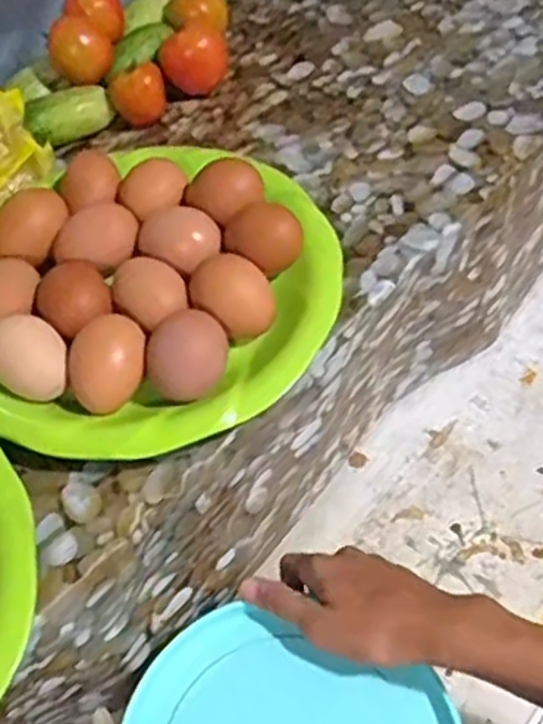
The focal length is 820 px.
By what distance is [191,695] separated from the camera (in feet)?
1.541

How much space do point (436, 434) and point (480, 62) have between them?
0.969 feet

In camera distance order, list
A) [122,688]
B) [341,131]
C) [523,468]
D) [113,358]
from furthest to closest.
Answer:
[523,468] > [341,131] > [122,688] > [113,358]

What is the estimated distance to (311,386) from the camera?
488 mm

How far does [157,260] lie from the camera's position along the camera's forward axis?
479 millimetres

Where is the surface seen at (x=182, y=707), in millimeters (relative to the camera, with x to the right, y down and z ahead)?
(-51, 200, 466)

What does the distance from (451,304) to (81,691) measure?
0.365m

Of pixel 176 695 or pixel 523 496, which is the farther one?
pixel 523 496

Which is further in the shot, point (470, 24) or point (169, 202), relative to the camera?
point (470, 24)

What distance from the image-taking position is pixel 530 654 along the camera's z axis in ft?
1.372

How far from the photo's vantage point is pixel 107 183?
0.522 m

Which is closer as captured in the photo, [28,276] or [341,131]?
[28,276]

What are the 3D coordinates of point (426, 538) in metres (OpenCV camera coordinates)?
(0.119, 0.136, 0.630)

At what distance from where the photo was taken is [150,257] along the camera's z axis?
0.481 metres

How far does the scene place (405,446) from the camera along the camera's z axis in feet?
2.239

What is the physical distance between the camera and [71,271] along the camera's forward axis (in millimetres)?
469

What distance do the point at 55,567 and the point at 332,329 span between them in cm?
20.3

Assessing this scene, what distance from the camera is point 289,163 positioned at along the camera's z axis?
0.576 m

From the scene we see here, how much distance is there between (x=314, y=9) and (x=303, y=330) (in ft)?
1.189

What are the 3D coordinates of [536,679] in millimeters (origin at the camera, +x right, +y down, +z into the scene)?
(133, 160, 412)

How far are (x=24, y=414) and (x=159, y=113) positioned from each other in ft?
0.910

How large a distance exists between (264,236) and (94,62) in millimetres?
227

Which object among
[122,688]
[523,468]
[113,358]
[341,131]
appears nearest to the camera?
[113,358]
